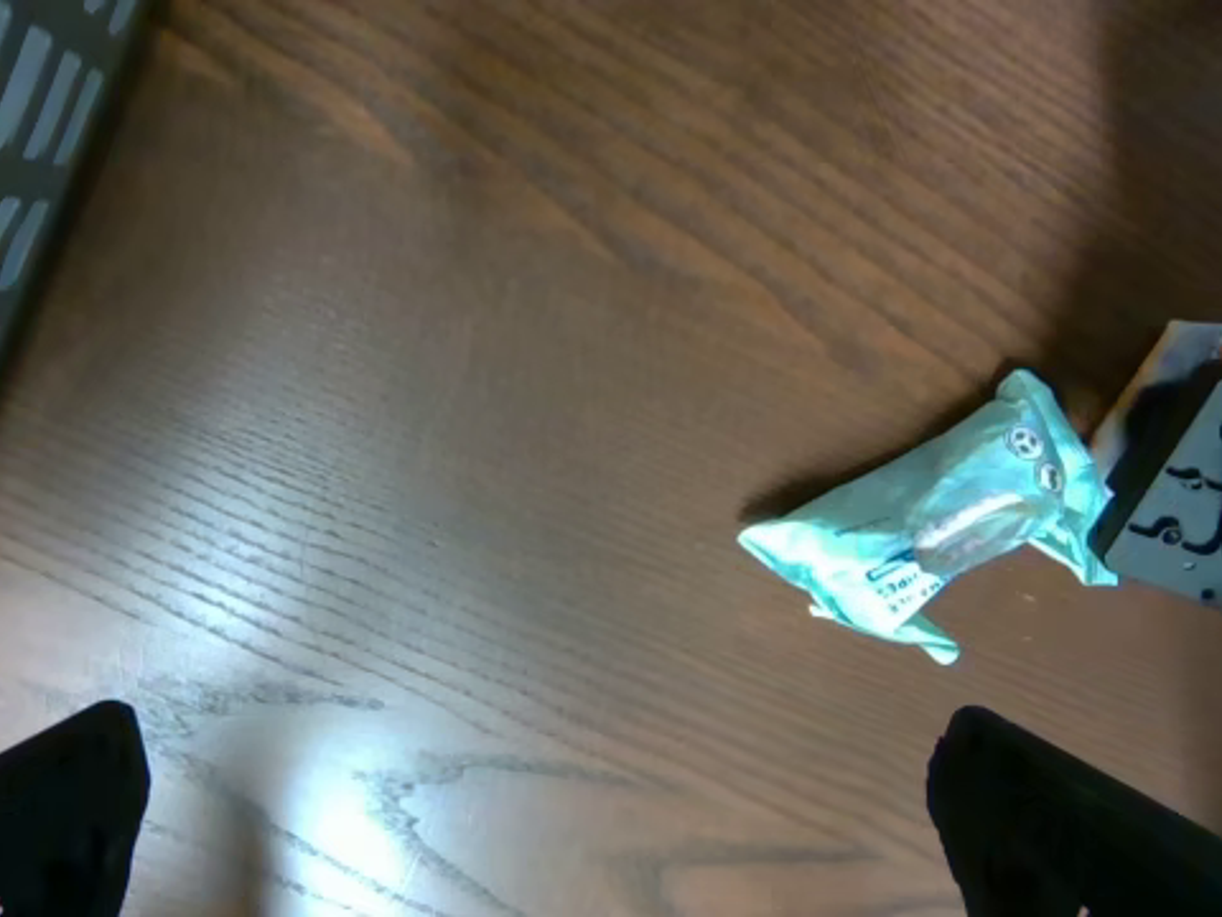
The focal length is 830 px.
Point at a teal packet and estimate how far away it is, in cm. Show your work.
Location: (994, 487)
Opposite edges: (822, 618), (1091, 462)
Apparent size = √((1091 - 822)² + (618 - 462)²) = 311 px
Real size ≈ 10.8 cm
Depth = focal length · real size / apparent size = 830 · 10.8 / 311 = 28.8 cm
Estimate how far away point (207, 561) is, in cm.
29.1
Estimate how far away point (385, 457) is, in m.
0.29
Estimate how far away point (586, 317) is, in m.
0.29
